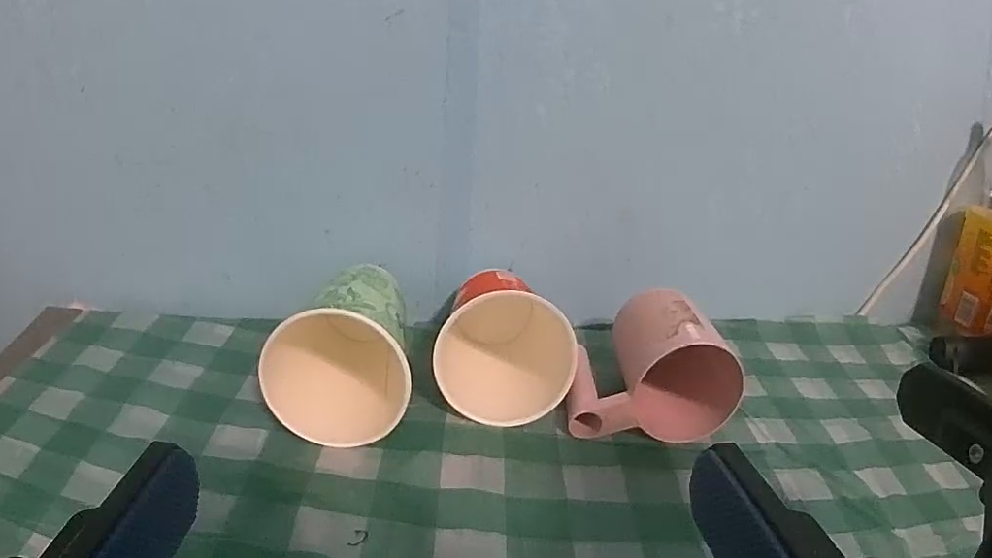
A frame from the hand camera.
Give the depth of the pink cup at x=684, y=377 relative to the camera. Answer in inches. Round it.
14
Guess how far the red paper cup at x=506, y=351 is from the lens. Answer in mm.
399
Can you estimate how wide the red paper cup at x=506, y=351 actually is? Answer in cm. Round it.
9
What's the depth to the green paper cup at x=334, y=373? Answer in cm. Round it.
38
